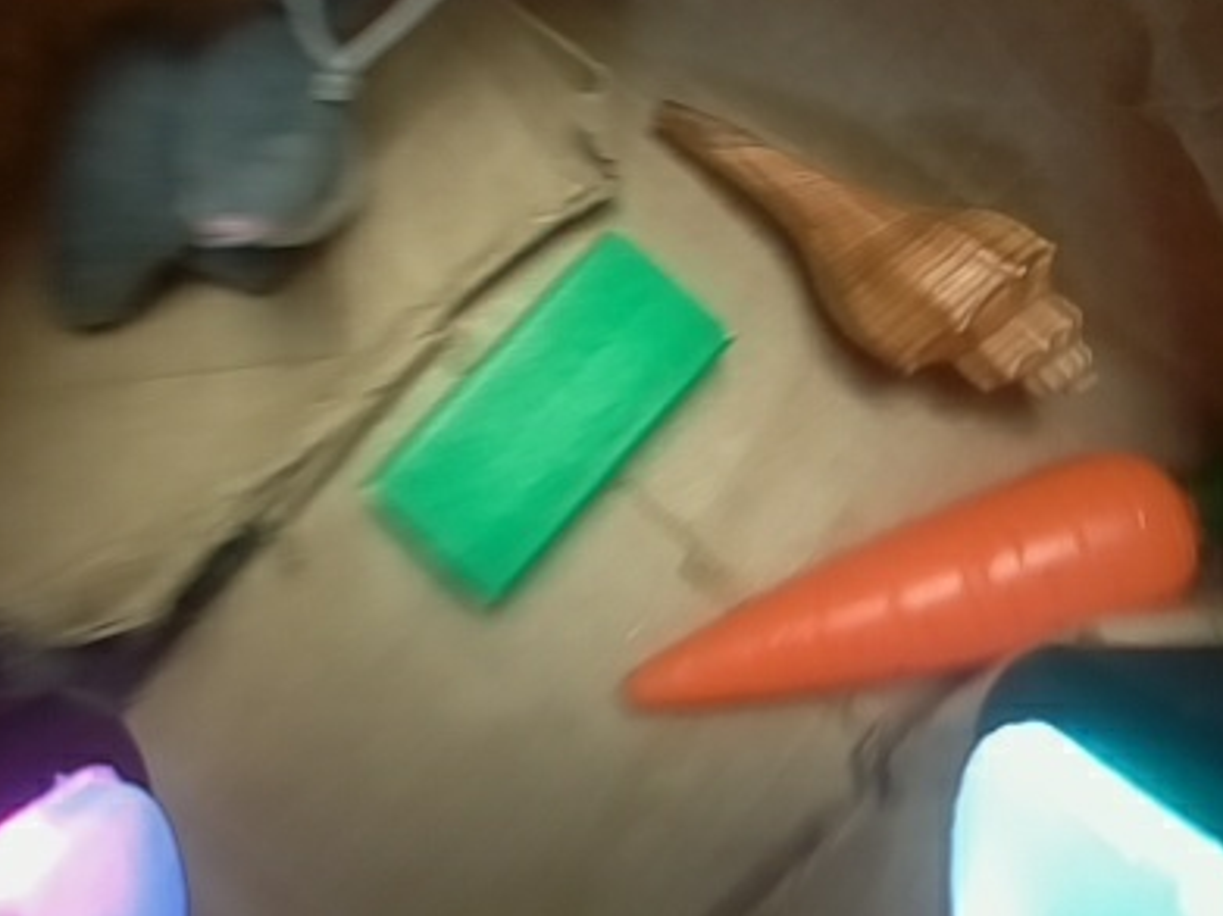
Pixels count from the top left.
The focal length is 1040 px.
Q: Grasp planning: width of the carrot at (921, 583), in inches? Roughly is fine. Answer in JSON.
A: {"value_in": 1}
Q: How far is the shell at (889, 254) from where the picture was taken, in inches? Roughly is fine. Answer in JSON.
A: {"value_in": 7}
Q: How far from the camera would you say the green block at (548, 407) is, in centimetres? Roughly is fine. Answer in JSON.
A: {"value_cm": 17}
